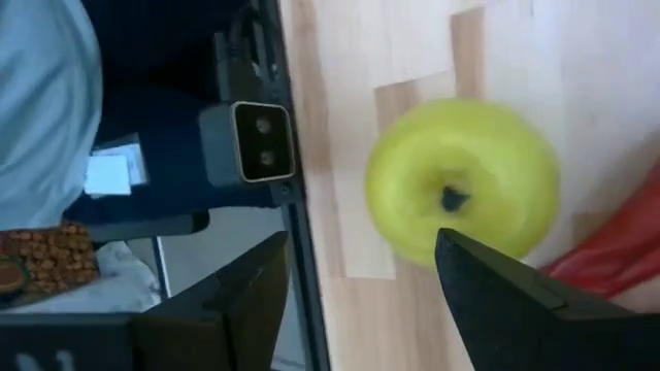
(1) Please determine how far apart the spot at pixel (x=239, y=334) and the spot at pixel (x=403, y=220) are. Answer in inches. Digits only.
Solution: 3.6
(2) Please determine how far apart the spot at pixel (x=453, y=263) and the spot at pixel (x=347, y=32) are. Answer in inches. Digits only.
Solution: 5.7
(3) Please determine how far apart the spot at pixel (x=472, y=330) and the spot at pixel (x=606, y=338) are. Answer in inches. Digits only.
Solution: 1.5
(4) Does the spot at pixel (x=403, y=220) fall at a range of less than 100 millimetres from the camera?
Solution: No
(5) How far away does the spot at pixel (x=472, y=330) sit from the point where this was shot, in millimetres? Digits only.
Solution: 82
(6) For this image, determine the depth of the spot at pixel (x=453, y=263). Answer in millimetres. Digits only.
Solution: 91
